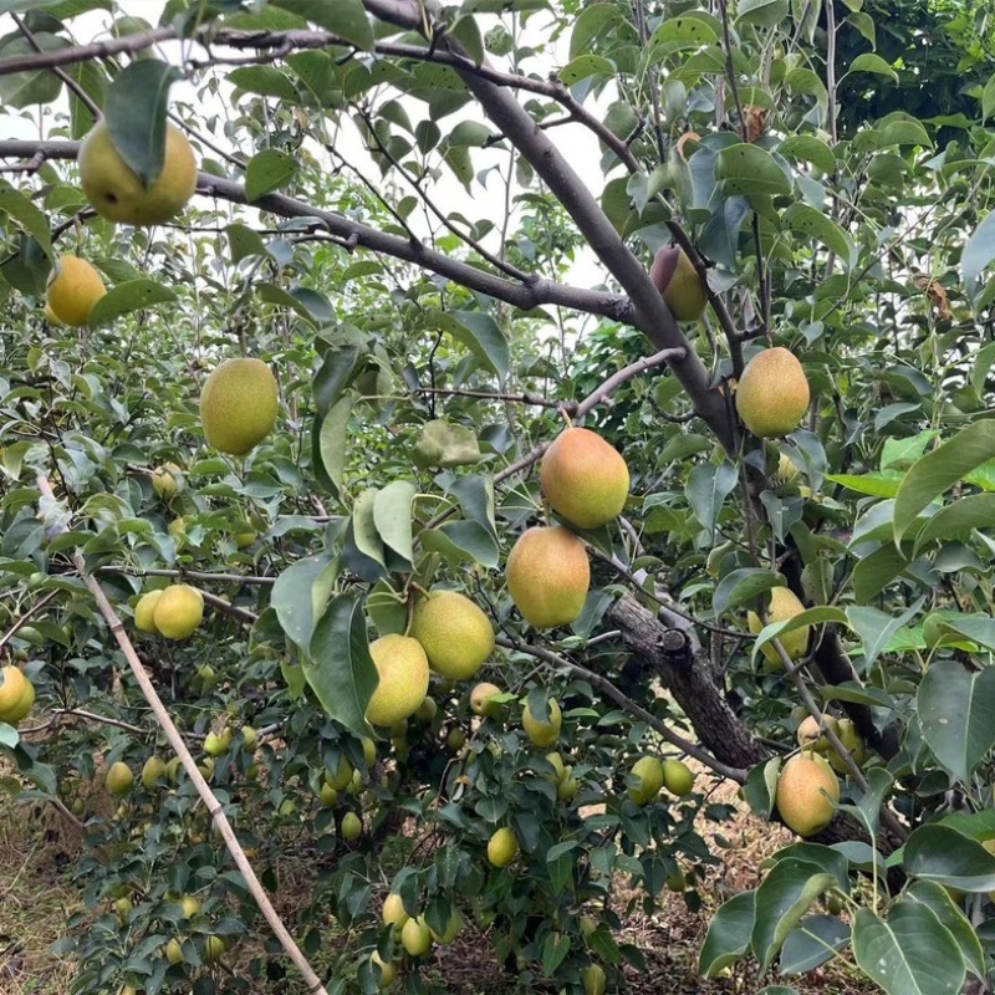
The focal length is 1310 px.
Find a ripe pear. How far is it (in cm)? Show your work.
Location: (127, 184)
Endpoints: (80, 172), (195, 187)
Size in pixels = sqrt((195 - 80)^2 + (187 - 172)^2) = 116 px
Actual size: about 8.1 cm
Depth = focal length * actual size / size in pixels = 1310 * 8.1 / 116 = 91.5 cm
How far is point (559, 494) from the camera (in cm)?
106.0
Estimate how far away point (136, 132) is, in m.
0.831
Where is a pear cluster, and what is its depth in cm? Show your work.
Location: (557, 546)
Endpoints: (535, 626), (597, 434)
Size in pixels = sqrt((597 - 535)^2 + (626 - 434)^2) = 202 px
Actual size: about 16.4 cm
Depth = focal length * actual size / size in pixels = 1310 * 16.4 / 202 = 106.4 cm
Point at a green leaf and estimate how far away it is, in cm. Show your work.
Location: (342, 663)
Endpoints: (338, 595), (351, 731)
Size in pixels = sqrt((351 - 338)^2 + (731 - 595)^2) = 137 px
Actual size: about 9.8 cm
Depth = focal length * actual size / size in pixels = 1310 * 9.8 / 137 = 93.7 cm
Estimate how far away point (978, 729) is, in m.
0.977
